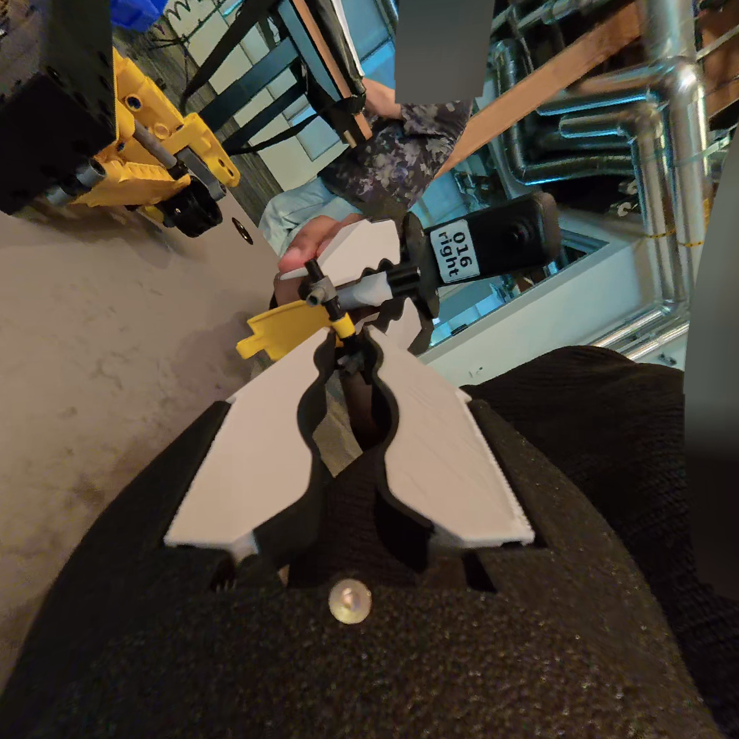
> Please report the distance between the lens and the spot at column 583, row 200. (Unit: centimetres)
354.0
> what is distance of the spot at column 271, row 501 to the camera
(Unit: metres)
0.069
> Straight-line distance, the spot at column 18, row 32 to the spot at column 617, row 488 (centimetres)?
33.7
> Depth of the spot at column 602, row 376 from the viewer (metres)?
0.303
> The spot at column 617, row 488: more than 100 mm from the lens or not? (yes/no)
Yes.
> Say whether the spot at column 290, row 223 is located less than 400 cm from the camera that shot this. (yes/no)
Yes.
